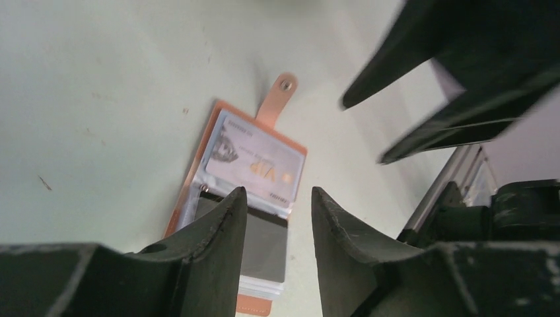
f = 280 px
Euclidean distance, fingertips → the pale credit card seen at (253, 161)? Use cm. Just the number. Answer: 10.1
